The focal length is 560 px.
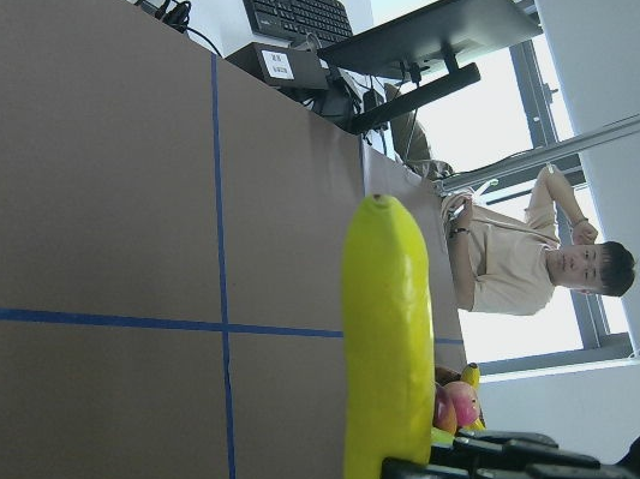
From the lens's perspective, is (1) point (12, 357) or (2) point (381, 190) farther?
(2) point (381, 190)

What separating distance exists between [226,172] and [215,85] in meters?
0.131

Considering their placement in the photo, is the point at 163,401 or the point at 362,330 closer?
the point at 362,330

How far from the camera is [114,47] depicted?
2.123 ft

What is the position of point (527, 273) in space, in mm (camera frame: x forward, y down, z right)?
(1950, 117, 723)

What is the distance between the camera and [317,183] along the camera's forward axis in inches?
37.46

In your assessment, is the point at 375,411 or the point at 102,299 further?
the point at 102,299

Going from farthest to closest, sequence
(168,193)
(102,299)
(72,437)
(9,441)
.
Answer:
1. (168,193)
2. (102,299)
3. (72,437)
4. (9,441)

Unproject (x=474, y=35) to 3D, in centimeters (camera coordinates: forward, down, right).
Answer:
(109.3, -40.2, 30.5)

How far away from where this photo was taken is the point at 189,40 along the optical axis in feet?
2.498

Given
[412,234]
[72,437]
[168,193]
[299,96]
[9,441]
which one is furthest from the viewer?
[299,96]

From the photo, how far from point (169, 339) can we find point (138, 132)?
242 millimetres

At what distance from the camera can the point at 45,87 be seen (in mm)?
558

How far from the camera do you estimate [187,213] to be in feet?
2.233

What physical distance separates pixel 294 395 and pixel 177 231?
0.923ft

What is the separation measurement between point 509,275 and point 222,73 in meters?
1.447

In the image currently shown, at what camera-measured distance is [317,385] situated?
2.671ft

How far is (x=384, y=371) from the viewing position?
245 millimetres

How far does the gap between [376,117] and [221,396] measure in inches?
30.80

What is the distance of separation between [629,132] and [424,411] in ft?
3.807

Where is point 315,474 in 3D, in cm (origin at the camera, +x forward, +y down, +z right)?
(76.1, 31.8, -0.7)

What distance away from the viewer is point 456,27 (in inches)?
40.31

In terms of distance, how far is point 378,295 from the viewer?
9.25 inches
